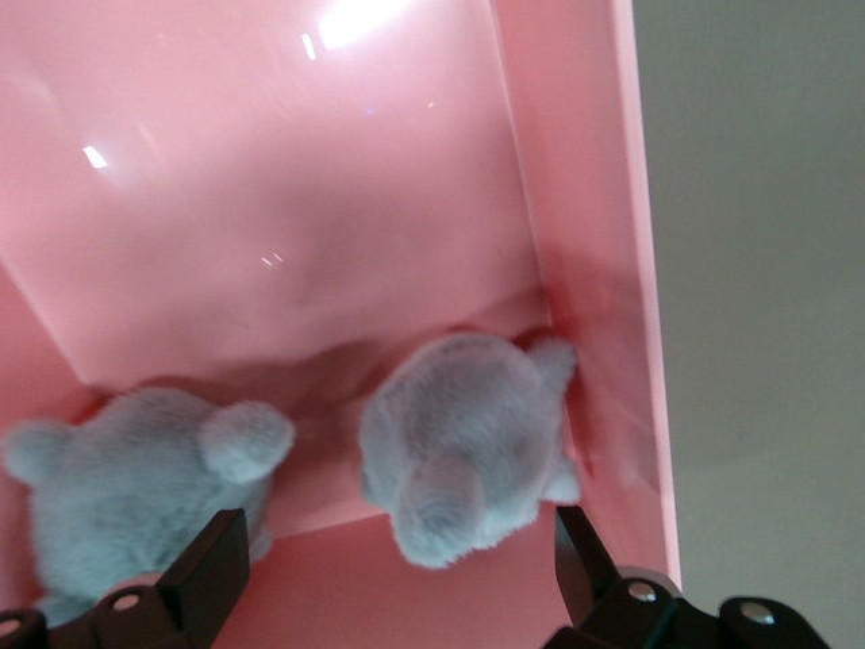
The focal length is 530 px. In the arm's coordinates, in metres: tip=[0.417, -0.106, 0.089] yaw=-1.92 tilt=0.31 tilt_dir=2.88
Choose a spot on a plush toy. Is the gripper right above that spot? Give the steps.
Plush toy: at (461, 431)
Where the gripper would land: (403, 438)
Error right in the image ≈ 0.022 m
Error up in the image ≈ 0.006 m
Image right, in the arm's axes = (cos(yaw), sin(yaw)) = (cos(-1.92), sin(-1.92)) = (-0.342, -0.940)
Image up, in the arm's axes = (-sin(yaw), cos(yaw)) = (0.940, -0.342)
Move = error right · image right + error up · image up = 0.022 · (-0.342, -0.940) + 0.006 · (0.940, -0.342) = (-0.002, -0.023) m
Target = tip + move = (0.417, -0.106) + (-0.002, -0.023) = (0.415, -0.129) m
Length of the move = √((-0.002)² + (-0.023)²) = 0.023 m
Lined up (within 0.02 m)? 0.023 ≥ 0.02, so no
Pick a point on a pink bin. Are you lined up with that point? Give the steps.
Pink bin: at (262, 195)
Where the gripper would land: (403, 438)
Error right in the image ≈ -0.055 m
Error up in the image ≈ 0.083 m
Image right, in the arm's axes = (cos(yaw), sin(yaw)) = (cos(-1.92), sin(-1.92)) = (-0.342, -0.940)
Image up, in the arm's axes = (-sin(yaw), cos(yaw)) = (0.940, -0.342)
Move = error right · image right + error up · image up = -0.055 · (-0.342, -0.940) + 0.083 · (0.940, -0.342) = (0.097, 0.023) m
Target = tip + move = (0.417, -0.106) + (0.097, 0.023) = (0.514, -0.083) m
Length of the move = √(0.097² + 0.023²) = 0.100 m
Lined up (within 0.02 m)? 0.100 ≥ 0.02, so no
